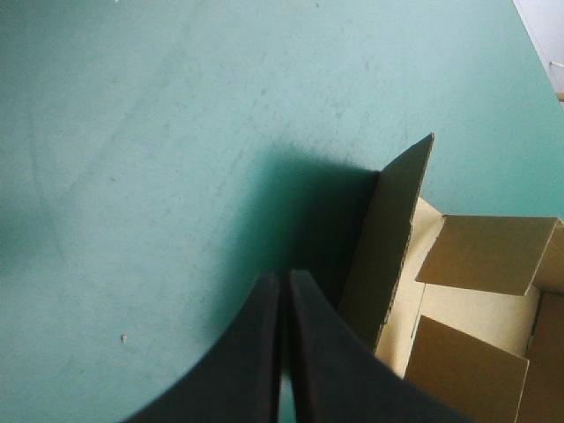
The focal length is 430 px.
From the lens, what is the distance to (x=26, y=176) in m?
0.207

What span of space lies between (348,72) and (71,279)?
0.243m

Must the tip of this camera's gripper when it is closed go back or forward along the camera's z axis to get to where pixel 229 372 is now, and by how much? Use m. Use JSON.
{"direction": "back", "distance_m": 0.048}

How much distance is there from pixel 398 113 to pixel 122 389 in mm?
297

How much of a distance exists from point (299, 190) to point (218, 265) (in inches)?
3.20

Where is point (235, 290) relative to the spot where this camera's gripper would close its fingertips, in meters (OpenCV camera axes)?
(-0.029, 0.034, 0.163)

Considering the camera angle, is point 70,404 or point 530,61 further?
point 530,61

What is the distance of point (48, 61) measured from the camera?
21.1 centimetres

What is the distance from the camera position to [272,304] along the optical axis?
9.7 cm

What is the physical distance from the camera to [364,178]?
0.359 m

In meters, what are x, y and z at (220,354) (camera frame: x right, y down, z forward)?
(-0.010, 0.029, 0.078)

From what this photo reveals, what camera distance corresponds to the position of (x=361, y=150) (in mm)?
355

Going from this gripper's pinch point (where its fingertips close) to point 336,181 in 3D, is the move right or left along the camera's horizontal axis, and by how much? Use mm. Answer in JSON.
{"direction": "right", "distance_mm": 43}

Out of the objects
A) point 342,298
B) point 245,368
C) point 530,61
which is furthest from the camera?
point 530,61

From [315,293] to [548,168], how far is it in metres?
0.603

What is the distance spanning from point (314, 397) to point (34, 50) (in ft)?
0.690

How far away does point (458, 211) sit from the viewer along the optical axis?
0.450 metres

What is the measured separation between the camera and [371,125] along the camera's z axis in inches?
14.26

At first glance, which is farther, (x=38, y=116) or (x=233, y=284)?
(x=233, y=284)

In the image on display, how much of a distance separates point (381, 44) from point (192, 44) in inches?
6.98

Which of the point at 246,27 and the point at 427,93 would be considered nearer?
the point at 246,27

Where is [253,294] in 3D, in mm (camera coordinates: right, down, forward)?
(-6, 25, 102)

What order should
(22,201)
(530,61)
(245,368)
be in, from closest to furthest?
1. (245,368)
2. (22,201)
3. (530,61)

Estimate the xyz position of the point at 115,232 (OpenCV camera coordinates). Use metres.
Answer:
(-0.087, 0.023, 0.234)

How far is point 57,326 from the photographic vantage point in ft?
0.715

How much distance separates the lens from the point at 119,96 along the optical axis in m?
0.233

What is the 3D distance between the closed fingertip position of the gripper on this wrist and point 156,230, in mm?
147
